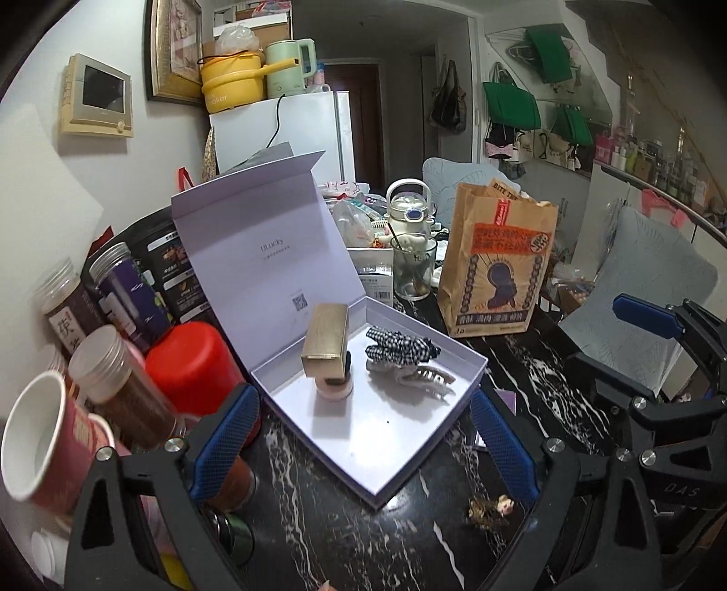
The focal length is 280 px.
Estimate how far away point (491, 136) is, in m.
1.550
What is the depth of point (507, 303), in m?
0.402
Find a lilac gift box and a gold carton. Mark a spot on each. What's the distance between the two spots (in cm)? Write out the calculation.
Lilac gift box: at (266, 249), depth ≈ 35.6 cm
Gold carton: at (326, 339), depth ≈ 31.0 cm
Gap across the image ≈ 14.5 cm
Depth gap = 35.6 - 31.0 = 4.6 cm
Distance = sqrt(gap across the image^2 + depth gap^2) = sqrt(14.5^2 + 4.6^2) = 15.2 cm
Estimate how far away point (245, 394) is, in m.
0.102
